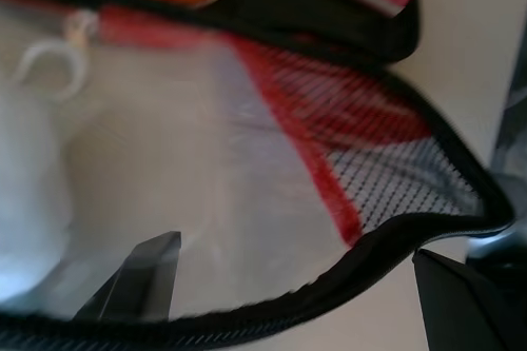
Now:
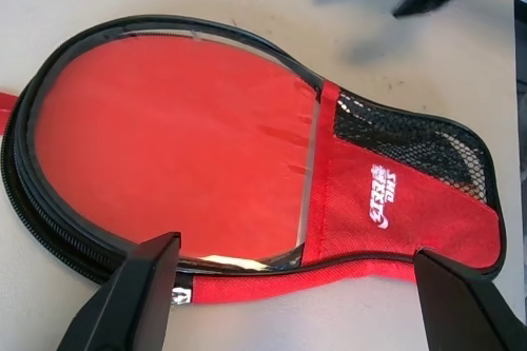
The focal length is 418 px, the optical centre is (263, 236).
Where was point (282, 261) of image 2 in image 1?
moved
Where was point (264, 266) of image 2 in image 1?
moved
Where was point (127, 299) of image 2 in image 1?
on the gripper
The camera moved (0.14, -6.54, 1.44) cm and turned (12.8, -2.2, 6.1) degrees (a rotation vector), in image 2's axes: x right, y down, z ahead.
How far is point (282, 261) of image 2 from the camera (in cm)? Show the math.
In image 1: it moved, so can't triangulate
Depth by eye ≈ 21.9 cm
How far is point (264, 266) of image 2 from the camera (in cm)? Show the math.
In image 1: it moved, so can't triangulate
Depth by eye ≈ 21.5 cm
